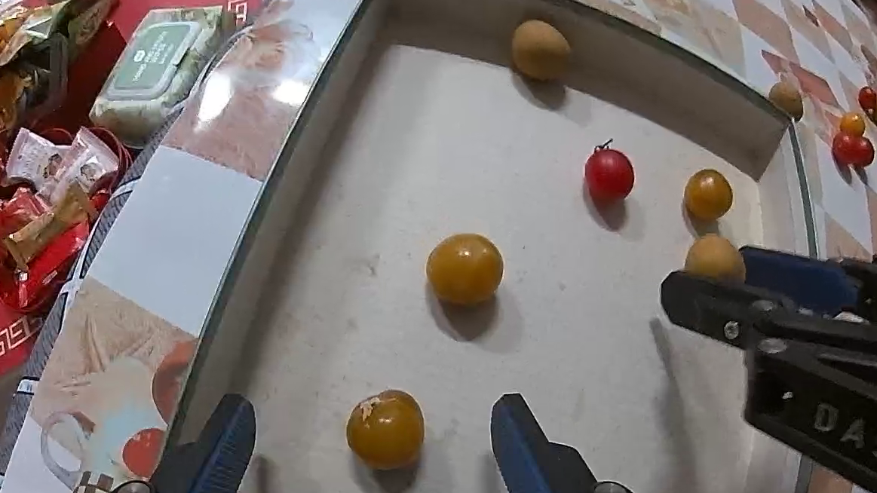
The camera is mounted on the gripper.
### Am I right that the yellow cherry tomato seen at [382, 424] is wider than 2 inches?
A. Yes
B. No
B. No

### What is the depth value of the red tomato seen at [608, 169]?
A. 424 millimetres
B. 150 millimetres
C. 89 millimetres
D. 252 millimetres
B. 150 millimetres

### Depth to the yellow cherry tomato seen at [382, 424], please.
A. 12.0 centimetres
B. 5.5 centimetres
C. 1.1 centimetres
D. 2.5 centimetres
A. 12.0 centimetres

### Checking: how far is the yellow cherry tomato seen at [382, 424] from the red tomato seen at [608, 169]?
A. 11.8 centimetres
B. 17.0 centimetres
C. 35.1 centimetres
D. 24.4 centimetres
A. 11.8 centimetres

